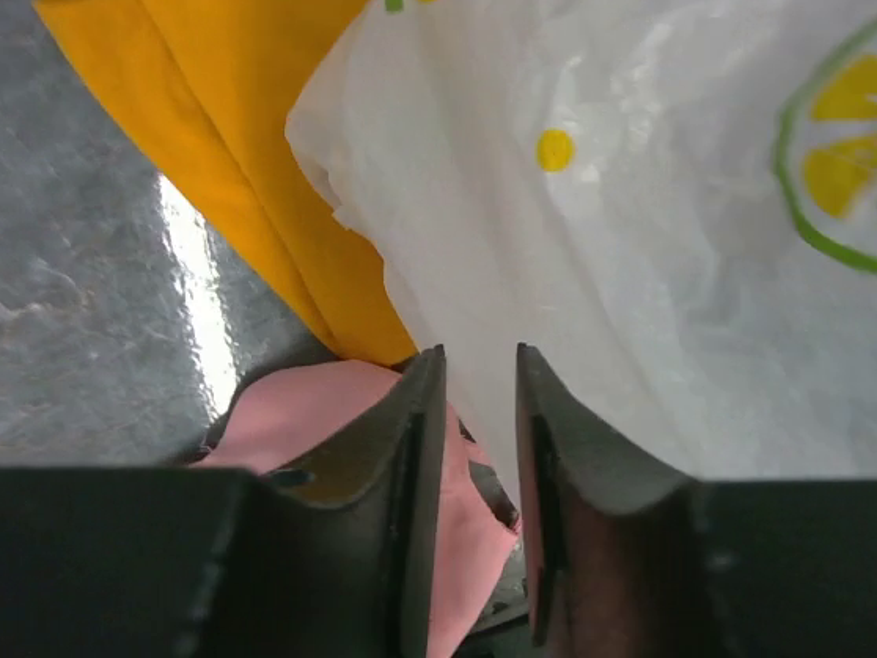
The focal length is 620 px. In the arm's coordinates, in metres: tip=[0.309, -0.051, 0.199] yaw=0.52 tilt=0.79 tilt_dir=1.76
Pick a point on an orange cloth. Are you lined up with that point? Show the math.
Orange cloth: at (197, 14)
Spot straight below the gripper: (381, 275)
Gap right in the image: about -0.074 m
Gap up in the image: about 0.114 m
Image right, in the arm's axes = (cos(yaw), sin(yaw)) = (cos(0.52), sin(0.52)) = (0.868, 0.497)
Image up, in the arm's axes = (-sin(yaw), cos(yaw)) = (-0.497, 0.868)
Move = gap right * image right + gap up * image up = -0.074 * (0.868, 0.497) + 0.114 * (-0.497, 0.868) = (-0.121, 0.062) m
Goal = tip + move = (0.309, -0.051) + (-0.121, 0.062) = (0.188, 0.011) m
Distance to move = sqrt((-0.121)^2 + 0.062^2) = 0.136 m
Lined up (within 0.02 m)? 0.136 >= 0.02, so no
